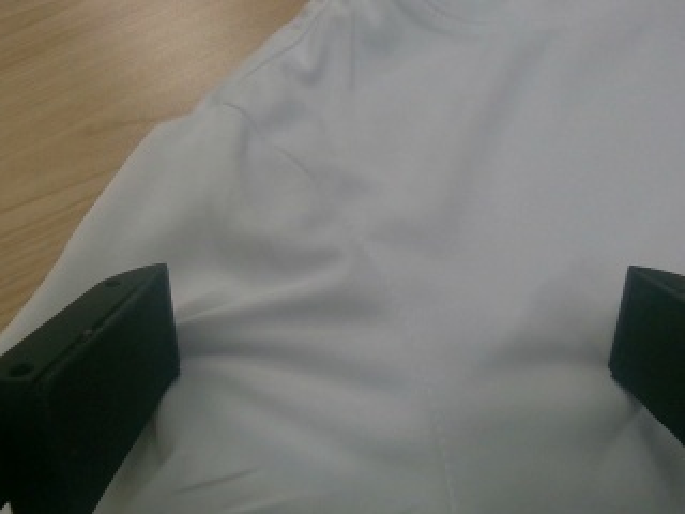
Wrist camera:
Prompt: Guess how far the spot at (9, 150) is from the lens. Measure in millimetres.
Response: 125

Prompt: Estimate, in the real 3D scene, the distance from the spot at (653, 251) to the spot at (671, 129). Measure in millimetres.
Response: 41

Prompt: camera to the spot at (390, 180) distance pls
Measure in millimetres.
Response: 118

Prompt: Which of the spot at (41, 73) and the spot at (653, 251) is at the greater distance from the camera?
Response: spot at (41, 73)

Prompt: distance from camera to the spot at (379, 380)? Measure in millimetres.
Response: 96

